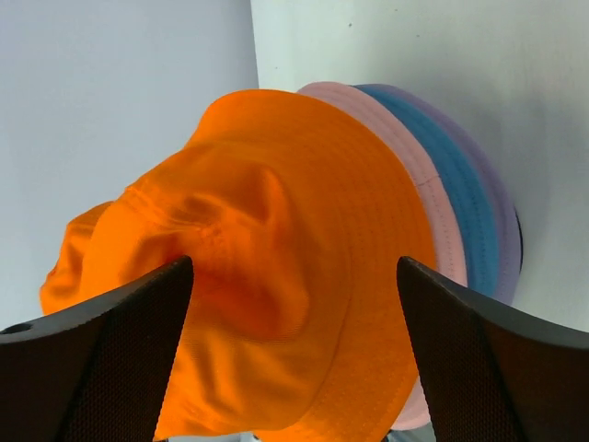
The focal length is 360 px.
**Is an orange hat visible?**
Yes

